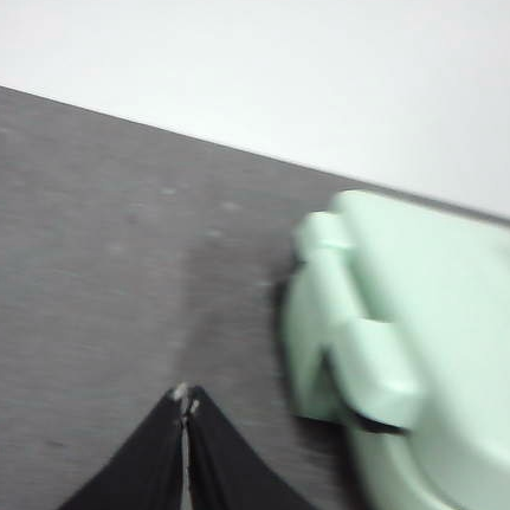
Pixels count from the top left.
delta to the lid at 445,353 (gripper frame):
114 mm right / 45 mm down / 107 mm forward.
